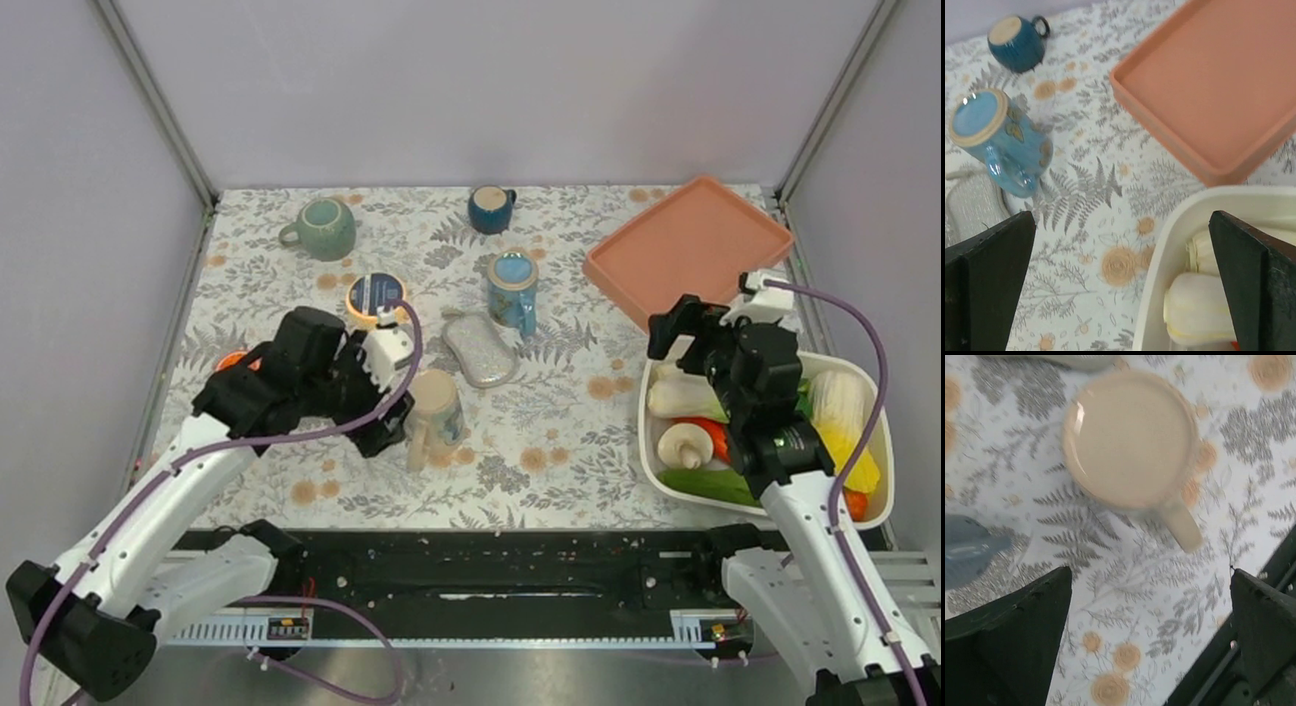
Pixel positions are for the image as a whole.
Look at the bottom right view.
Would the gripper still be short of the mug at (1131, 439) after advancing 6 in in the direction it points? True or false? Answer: False.
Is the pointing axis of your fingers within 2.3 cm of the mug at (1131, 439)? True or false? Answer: False.
